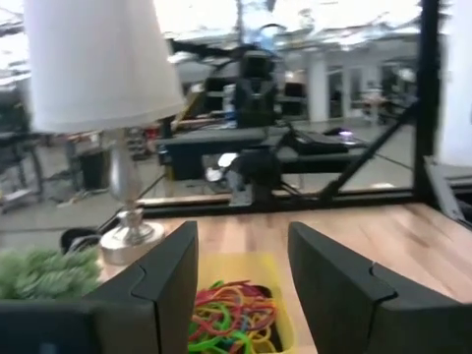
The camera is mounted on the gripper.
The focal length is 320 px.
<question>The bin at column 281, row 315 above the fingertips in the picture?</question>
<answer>No.</answer>
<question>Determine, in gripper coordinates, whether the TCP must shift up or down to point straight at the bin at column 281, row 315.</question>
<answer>Shift down.</answer>
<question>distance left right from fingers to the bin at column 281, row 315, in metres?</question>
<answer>0.058 metres to the right or so.</answer>
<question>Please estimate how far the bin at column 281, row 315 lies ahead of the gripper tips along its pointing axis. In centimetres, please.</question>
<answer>About 16.2 centimetres, forward only.</answer>
